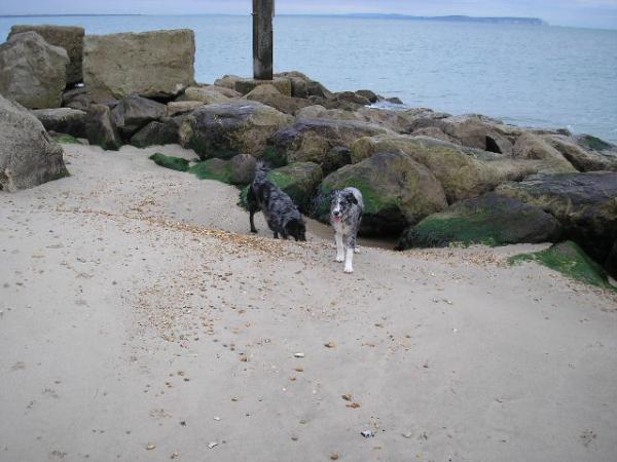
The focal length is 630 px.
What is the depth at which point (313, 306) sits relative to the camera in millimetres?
6508

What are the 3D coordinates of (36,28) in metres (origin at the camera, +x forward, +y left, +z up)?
(17.02, 7.34, 5.48)

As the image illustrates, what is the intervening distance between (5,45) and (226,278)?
11542 millimetres

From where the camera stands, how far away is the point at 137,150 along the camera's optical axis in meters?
13.2

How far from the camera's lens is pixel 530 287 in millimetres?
7469

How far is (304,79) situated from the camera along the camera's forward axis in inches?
1007

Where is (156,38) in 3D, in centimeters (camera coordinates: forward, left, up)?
(1622, 390, 496)

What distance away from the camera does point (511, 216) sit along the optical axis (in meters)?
9.06

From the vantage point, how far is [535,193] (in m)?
9.73

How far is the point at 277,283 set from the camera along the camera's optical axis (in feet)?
22.5

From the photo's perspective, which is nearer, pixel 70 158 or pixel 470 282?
pixel 470 282

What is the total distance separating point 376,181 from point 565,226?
2875 mm

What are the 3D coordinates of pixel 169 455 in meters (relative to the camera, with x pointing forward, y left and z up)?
(4.16, 0.92, -1.48)

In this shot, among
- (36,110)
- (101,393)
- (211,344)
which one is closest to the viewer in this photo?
(101,393)

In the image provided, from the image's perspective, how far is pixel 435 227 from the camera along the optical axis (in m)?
9.32

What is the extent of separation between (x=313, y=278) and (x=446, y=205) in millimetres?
4049

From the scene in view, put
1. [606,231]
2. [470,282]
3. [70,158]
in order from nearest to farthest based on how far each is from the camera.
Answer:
[470,282] < [606,231] < [70,158]

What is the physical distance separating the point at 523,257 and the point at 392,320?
112 inches

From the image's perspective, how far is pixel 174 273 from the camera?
21.5 ft

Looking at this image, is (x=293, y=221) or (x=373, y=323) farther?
(x=293, y=221)

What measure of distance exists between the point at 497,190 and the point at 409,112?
16067mm

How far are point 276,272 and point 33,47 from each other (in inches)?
432

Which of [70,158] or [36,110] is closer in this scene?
[70,158]
